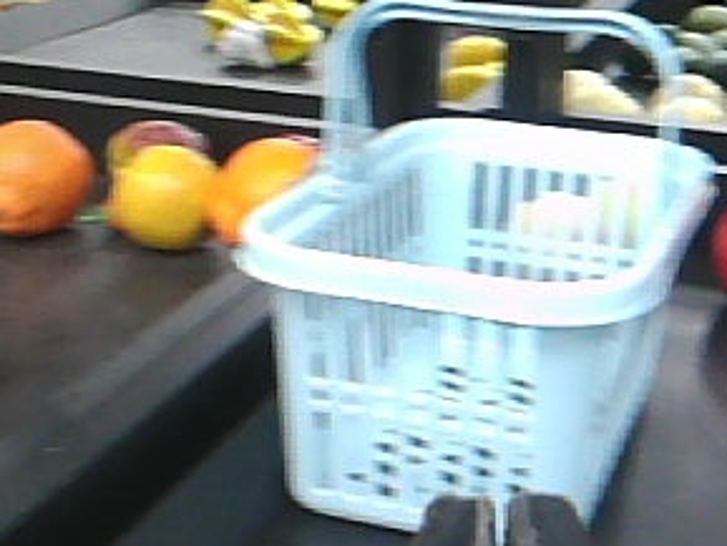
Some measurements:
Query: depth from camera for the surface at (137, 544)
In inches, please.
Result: ~23.7in
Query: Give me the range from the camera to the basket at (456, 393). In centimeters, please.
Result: ~56.9cm
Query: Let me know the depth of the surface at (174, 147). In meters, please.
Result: ~0.995m
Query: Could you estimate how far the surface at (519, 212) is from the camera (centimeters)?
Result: ~79.0cm
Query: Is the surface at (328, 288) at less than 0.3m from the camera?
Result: no
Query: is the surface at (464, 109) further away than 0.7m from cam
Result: yes
